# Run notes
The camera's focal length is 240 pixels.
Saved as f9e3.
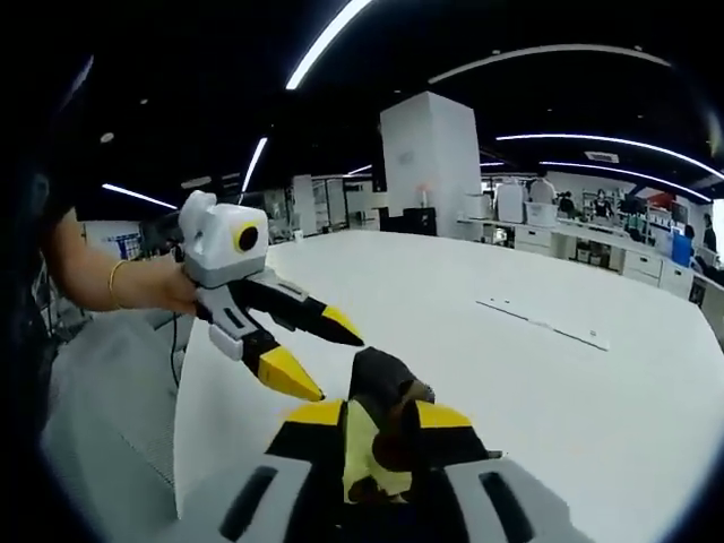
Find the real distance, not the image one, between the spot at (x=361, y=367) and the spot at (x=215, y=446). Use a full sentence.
The Euclidean distance from the spot at (x=361, y=367) to the spot at (x=215, y=446) measures 0.19 metres.

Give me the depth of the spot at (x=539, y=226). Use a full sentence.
The photo places the spot at (x=539, y=226) at a depth of 1.74 metres.

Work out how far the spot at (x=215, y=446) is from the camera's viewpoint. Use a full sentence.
The camera is separated from the spot at (x=215, y=446) by 0.17 metres.

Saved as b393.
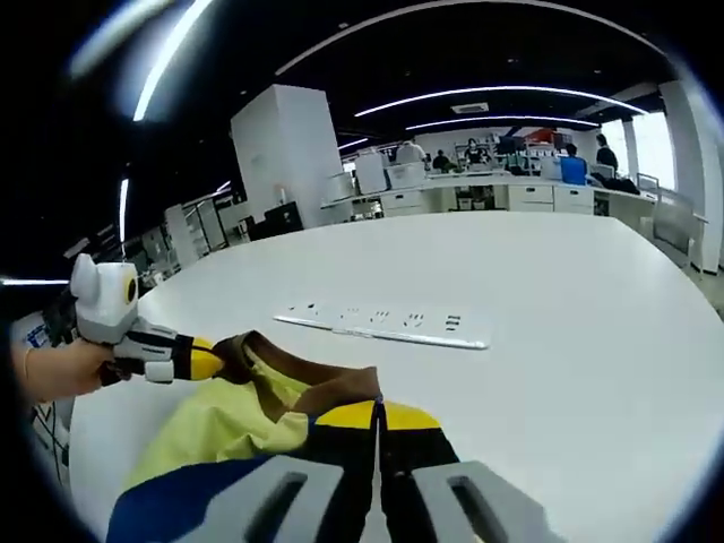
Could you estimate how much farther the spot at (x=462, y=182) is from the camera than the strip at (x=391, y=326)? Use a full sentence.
The spot at (x=462, y=182) is farther from the camera than the strip at (x=391, y=326) by 1.68 metres.

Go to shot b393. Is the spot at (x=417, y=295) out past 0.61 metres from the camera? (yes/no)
no

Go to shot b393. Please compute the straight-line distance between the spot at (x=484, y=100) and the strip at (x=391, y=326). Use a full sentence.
The vector from the spot at (x=484, y=100) to the strip at (x=391, y=326) has a length of 5.90 metres.

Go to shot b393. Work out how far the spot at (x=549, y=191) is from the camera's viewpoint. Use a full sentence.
The spot at (x=549, y=191) has a depth from the camera of 1.37 metres.

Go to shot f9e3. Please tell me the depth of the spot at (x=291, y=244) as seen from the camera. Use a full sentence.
The spot at (x=291, y=244) sits 1.49 metres from the camera.

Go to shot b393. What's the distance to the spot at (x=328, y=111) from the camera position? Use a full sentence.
Along the camera's viewing axis, the spot at (x=328, y=111) is 2.46 metres out.

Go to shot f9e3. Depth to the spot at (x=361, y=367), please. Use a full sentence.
Seen from the camera, the spot at (x=361, y=367) lies at a depth of 0.20 metres.

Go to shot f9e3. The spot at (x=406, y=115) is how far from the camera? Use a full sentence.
The camera's distance to the spot at (x=406, y=115) comes out to 2.42 metres.

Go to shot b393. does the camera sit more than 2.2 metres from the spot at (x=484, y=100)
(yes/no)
yes

